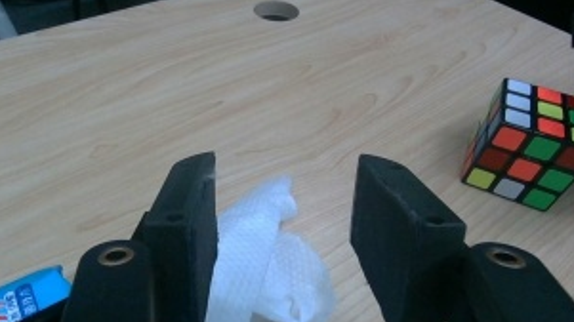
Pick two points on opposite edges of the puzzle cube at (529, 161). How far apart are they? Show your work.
Actual size ≈ 7.5 cm
Endpoints: (515, 201), (554, 92)
Apparent size = √((554 − 515)² + (201 − 92)²) = 116 px
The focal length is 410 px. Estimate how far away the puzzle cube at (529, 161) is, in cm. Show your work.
Distance from the camera = focal length × actual size ÷ apparent size = 410 × 7.5 ÷ 116 = 26.5 cm
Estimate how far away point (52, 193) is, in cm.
26.7
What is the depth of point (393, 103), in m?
0.345
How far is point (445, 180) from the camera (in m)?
0.289
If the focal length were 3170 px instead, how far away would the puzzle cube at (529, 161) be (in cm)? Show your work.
Distance from the camera = focal length × actual size ÷ apparent size = 3170 × 7.5 ÷ 116 = 205.0 cm
